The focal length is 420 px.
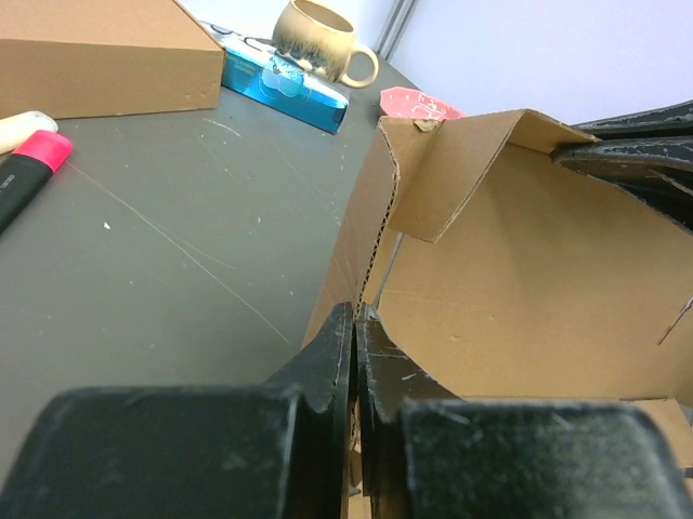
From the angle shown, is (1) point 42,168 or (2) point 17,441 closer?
(2) point 17,441

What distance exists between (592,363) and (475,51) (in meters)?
0.61

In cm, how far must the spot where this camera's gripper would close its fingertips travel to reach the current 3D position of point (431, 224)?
4.8

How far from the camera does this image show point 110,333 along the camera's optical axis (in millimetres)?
244

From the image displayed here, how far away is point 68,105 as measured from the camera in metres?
0.34

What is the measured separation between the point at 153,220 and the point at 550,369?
0.990 feet

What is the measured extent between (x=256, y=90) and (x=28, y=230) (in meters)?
0.29

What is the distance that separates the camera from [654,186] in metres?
0.17

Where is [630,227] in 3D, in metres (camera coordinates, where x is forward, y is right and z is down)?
(0.243, 0.162, -0.019)

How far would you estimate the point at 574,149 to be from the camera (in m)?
0.17

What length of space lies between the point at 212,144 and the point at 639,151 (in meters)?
0.35

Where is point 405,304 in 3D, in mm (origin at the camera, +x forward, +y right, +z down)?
(235, 30, 25)

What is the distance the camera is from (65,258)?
263 mm

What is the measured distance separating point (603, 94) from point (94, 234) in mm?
663

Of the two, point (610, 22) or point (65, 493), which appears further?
point (610, 22)

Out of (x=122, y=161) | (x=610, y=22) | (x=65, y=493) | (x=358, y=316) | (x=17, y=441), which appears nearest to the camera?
(x=65, y=493)

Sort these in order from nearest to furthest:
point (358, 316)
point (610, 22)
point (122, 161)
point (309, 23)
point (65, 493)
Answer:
point (65, 493), point (358, 316), point (122, 161), point (309, 23), point (610, 22)

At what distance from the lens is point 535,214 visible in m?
0.23

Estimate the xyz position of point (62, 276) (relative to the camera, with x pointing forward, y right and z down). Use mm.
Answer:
(255, -176, 10)

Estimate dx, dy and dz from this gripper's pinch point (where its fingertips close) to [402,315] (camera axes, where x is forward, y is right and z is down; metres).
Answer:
(0.088, 0.027, 0.012)

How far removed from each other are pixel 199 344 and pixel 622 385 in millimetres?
312

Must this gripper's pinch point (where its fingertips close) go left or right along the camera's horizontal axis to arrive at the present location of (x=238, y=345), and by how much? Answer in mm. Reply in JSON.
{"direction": "left", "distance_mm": 74}

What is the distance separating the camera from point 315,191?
0.42 meters

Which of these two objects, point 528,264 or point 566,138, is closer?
point 566,138

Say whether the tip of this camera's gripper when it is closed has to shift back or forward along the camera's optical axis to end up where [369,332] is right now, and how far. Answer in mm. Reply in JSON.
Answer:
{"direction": "back", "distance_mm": 35}

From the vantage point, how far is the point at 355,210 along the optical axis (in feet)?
0.53

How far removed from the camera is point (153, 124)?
38.5 centimetres
